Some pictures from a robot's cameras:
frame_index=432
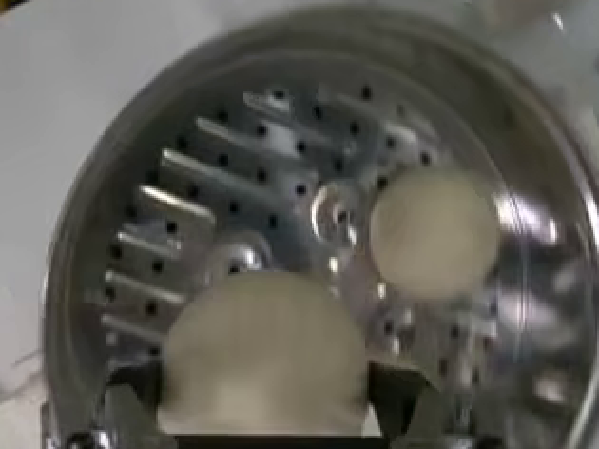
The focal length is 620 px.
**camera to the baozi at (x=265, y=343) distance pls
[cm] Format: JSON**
{"result_cm": 22.6}

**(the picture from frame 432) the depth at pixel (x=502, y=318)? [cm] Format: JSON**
{"result_cm": 40.5}

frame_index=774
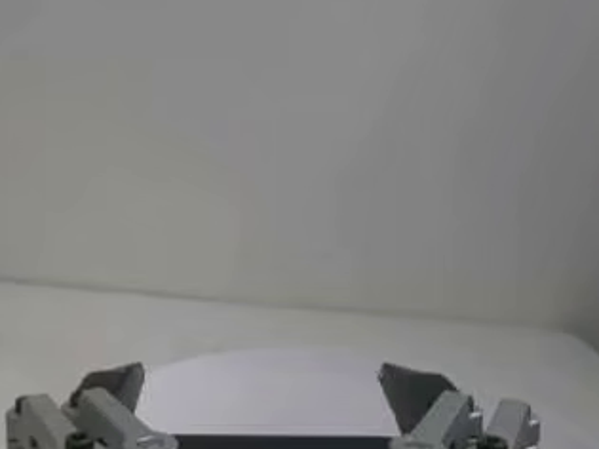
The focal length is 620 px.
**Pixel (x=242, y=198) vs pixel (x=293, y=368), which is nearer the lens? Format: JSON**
{"result": "pixel (x=293, y=368)"}

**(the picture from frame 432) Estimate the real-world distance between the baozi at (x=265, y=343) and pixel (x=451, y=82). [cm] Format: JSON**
{"result_cm": 20.7}

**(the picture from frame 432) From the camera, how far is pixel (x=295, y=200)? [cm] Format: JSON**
{"result_cm": 36.8}

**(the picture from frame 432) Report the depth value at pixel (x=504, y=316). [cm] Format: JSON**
{"result_cm": 40.5}

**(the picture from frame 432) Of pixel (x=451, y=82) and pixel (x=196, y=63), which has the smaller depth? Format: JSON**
{"result": "pixel (x=196, y=63)"}

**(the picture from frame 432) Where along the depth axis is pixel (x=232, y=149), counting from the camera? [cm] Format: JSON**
{"result_cm": 35.5}

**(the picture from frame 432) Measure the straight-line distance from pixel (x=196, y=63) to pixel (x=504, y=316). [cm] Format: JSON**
{"result_cm": 25.2}

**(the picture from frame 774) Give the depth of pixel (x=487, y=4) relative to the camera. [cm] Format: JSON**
{"result_cm": 58.4}

